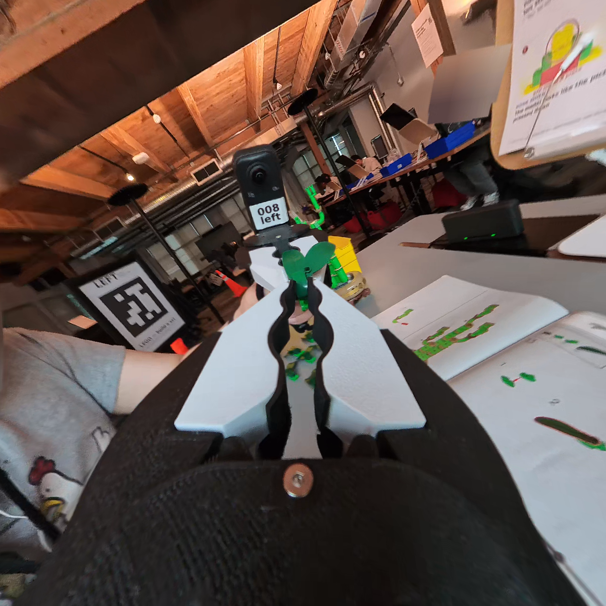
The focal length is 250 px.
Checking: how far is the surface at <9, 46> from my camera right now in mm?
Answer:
About 2033 mm from the camera.
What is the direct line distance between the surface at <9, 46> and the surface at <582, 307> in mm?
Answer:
Around 3781 mm.
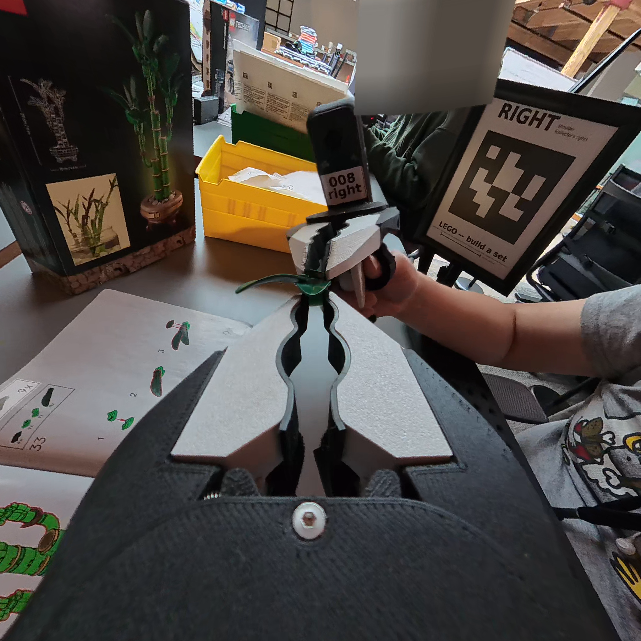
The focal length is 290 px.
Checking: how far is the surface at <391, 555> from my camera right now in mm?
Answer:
About 46 mm from the camera.
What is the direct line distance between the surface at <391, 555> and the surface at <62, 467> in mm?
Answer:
Around 263 mm.
